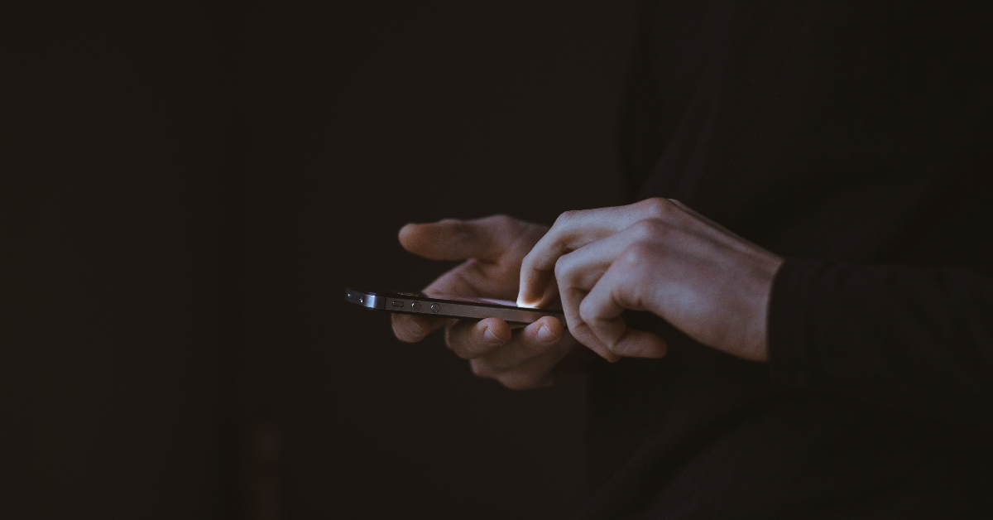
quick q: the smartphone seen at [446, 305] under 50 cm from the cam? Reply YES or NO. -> YES
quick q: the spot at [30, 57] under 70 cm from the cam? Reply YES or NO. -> YES
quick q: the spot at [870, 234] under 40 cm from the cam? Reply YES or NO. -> YES
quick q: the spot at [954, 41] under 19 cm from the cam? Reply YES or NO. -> NO
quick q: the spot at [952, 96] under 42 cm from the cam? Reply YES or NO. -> YES
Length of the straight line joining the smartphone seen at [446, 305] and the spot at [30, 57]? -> 330 mm
